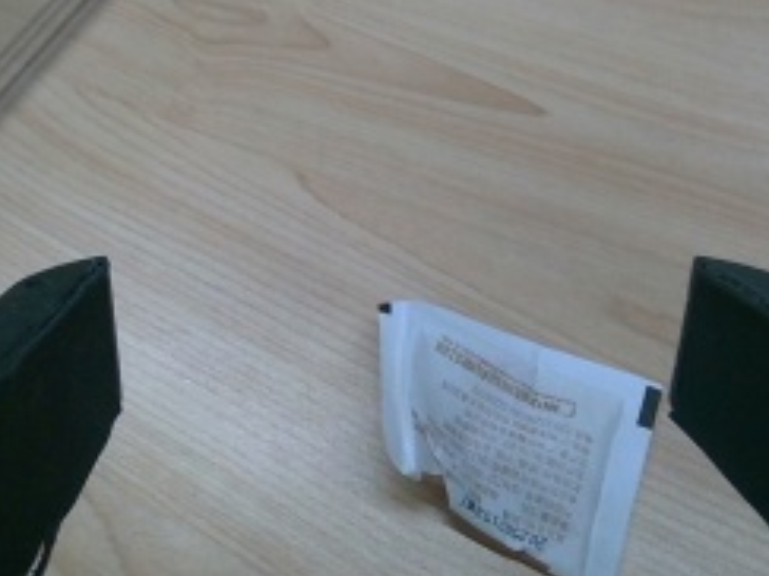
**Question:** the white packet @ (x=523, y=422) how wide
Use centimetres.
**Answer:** 5.7 centimetres.

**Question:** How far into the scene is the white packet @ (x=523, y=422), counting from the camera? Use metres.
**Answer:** 0.154 metres.

